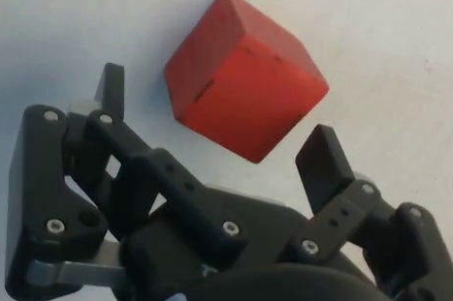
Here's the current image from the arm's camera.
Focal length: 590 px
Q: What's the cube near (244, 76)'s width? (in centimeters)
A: 6.7 centimeters
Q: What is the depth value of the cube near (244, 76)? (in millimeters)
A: 245 millimeters
